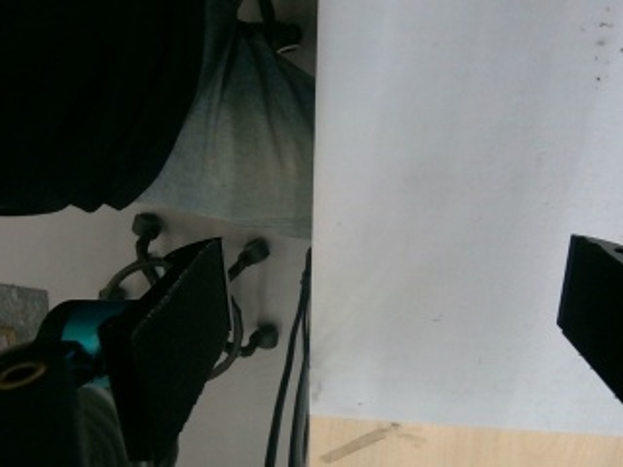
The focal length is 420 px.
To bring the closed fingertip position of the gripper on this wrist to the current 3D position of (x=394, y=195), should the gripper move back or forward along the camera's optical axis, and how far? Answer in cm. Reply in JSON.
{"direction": "forward", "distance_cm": 19.0}

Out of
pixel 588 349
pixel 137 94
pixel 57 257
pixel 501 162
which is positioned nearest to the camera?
pixel 588 349

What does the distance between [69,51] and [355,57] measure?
0.192 metres

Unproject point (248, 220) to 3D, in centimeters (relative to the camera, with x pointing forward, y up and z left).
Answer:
(45.6, 1.3, 6.6)

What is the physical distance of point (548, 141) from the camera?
0.904 ft

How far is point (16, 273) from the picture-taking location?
3.830 ft

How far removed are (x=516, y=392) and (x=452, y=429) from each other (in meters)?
0.066

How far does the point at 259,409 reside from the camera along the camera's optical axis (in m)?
1.149

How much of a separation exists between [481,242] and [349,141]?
122mm

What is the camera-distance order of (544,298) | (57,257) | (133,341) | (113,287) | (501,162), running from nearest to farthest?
(133,341)
(501,162)
(544,298)
(113,287)
(57,257)

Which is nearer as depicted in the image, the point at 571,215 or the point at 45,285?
the point at 571,215

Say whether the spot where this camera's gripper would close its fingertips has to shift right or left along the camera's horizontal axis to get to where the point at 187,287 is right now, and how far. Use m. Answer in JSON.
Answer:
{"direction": "left", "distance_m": 0.042}

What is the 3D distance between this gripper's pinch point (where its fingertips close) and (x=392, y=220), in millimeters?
200

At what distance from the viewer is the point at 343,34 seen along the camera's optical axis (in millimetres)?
275

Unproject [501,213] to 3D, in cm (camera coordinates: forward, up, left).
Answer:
(29.4, 1.5, -13.7)

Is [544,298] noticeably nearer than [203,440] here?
Yes

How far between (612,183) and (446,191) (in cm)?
11.6

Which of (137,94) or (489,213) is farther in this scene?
(137,94)

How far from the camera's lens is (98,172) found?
14.69 inches

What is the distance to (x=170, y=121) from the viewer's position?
381 mm

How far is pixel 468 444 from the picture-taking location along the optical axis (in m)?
0.363

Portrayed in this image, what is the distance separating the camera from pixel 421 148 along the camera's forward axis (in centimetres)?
28.9

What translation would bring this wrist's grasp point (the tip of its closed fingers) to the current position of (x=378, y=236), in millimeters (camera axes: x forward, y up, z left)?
(200, 6, -31)

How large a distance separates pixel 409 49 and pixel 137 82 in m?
0.212

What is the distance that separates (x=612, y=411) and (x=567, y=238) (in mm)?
163

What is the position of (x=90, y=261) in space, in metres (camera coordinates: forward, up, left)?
(1.124, -0.072, 0.558)

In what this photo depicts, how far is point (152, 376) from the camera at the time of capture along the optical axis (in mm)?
70
